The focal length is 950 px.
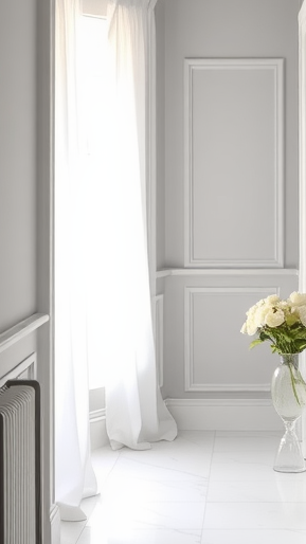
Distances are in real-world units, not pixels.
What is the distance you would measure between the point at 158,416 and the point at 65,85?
7.64ft

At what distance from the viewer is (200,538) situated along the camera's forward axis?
13.4ft

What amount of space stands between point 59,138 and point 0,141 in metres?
1.00

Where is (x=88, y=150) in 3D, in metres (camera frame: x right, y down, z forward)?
(-0.37, -0.70, 5.45)

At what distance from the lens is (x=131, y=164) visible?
5.47 m

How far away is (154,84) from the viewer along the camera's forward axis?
18.8 ft

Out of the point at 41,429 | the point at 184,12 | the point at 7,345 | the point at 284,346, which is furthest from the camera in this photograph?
the point at 184,12

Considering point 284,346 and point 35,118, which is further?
point 284,346

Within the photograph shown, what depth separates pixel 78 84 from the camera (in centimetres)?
507

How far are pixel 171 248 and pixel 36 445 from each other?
2889 millimetres

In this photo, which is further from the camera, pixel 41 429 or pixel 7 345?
pixel 41 429

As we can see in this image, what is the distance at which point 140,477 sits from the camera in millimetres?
5016

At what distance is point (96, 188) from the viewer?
543 centimetres

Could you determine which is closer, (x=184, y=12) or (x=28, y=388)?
(x=28, y=388)

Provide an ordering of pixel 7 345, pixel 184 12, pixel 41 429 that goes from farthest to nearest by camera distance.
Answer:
pixel 184 12, pixel 41 429, pixel 7 345

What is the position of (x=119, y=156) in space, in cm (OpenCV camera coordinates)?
(-20, -67, 545)

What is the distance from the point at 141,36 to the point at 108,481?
8.39 feet

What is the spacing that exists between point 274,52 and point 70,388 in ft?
8.91

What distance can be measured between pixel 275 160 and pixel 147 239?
980 millimetres

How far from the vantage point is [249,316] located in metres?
4.83

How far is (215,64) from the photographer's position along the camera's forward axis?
592 cm

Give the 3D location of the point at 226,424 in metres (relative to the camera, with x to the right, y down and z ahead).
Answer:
(0.47, 0.97, 6.06)

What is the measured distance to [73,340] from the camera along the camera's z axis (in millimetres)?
4445
